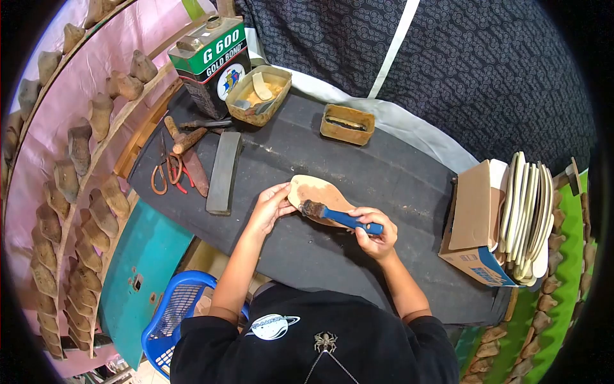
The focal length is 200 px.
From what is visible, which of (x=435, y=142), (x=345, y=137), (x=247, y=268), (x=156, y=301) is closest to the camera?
(x=247, y=268)

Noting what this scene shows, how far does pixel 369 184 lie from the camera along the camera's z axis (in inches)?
19.55

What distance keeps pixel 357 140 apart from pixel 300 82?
0.376 m

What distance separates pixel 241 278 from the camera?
34.1 centimetres

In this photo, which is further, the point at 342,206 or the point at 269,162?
the point at 269,162

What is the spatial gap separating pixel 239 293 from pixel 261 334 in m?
0.167

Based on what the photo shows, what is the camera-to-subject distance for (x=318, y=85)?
63.8cm

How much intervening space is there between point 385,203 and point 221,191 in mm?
402

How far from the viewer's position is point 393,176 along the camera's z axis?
489 millimetres

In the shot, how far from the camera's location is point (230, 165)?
1.379 ft

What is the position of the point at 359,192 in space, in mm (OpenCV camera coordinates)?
(149, -1, 497)

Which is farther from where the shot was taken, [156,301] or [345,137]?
[156,301]

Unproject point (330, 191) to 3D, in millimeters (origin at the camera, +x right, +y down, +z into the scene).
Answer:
(60, -4, 409)

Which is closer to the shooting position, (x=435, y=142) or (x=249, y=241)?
(x=249, y=241)

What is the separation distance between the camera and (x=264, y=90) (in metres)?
0.507

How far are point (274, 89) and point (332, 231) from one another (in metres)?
0.425

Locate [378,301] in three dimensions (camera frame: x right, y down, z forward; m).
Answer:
(0.174, 0.245, 0.375)

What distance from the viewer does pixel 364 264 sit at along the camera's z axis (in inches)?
16.04

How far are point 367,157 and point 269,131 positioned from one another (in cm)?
27.3

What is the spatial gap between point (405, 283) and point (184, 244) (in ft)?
2.333

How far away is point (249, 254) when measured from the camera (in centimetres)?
35.8

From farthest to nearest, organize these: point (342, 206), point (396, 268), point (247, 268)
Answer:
point (342, 206), point (247, 268), point (396, 268)

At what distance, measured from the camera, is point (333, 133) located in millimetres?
460
